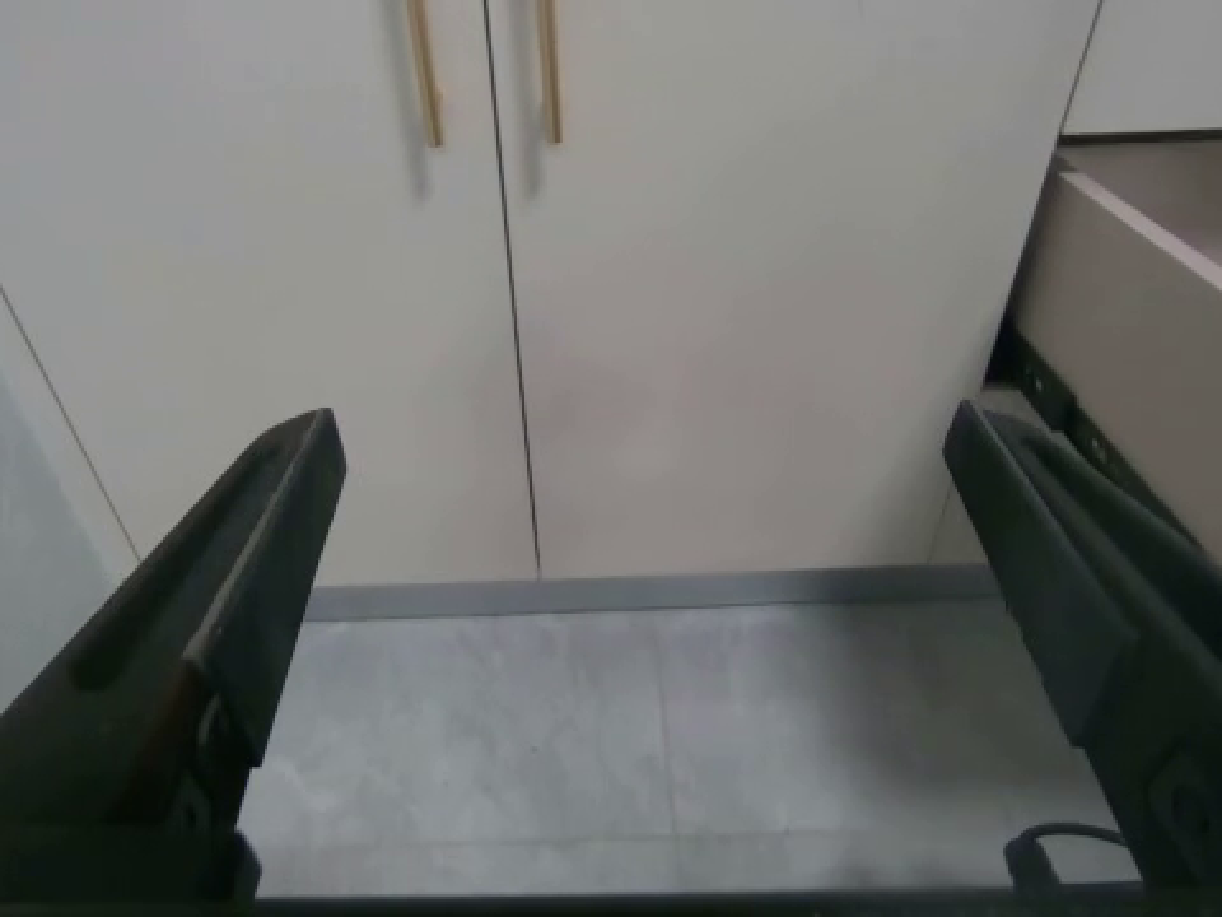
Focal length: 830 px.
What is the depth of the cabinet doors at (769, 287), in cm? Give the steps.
Physical size ≈ 40.9 cm
Edges: (515, 287), (1006, 287)
Size in the image = 1006 - 515 = 491 px
Depth = focal length × physical size / size in the image = 830 × 40.9 / 491 = 69.1 cm
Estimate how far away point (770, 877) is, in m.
0.736
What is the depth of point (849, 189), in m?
0.626
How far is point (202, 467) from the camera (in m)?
0.759
